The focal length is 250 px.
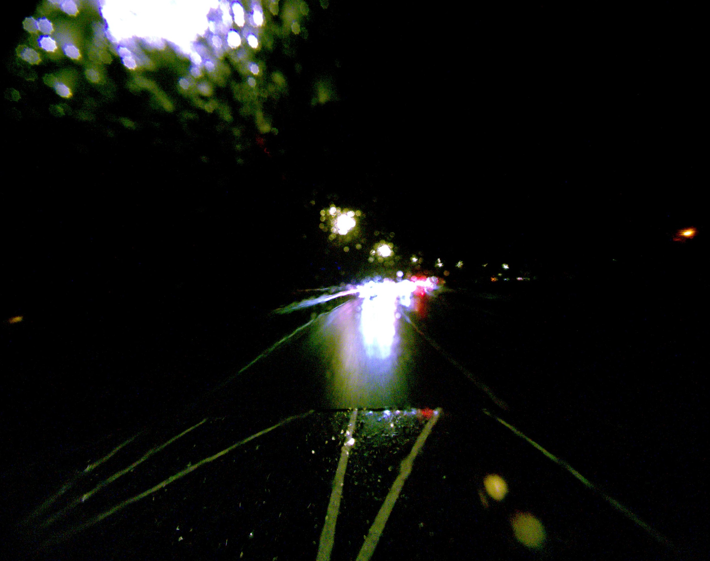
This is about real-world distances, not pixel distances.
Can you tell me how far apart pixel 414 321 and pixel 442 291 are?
15489mm

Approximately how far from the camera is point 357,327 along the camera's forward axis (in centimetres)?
908

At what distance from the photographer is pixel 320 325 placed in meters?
9.74

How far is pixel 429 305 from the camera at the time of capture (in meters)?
15.8

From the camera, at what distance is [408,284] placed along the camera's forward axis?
57.6 meters

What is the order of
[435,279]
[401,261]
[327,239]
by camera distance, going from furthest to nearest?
[435,279] > [327,239] > [401,261]

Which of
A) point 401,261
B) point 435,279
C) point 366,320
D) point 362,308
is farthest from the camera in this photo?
point 435,279

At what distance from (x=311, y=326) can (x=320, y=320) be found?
1.60 meters

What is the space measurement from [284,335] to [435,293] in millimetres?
21537

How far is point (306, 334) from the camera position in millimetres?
8199

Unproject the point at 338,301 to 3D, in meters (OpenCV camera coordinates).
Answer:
(-1.41, 1.40, 19.49)

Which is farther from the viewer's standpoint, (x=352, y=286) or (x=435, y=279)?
(x=435, y=279)

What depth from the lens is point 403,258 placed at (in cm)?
227

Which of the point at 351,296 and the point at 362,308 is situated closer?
the point at 362,308

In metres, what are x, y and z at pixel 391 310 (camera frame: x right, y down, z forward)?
(1.91, 1.50, 13.64)

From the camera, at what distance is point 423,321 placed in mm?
9929

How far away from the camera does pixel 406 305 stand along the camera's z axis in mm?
15982

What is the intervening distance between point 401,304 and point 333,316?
631 centimetres

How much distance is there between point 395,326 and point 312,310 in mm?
5664

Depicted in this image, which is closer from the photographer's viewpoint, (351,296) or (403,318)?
(403,318)

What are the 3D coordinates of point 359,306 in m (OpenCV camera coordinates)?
(0.21, 1.57, 16.84)

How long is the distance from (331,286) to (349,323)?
20.0 metres

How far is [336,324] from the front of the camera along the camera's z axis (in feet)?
32.3
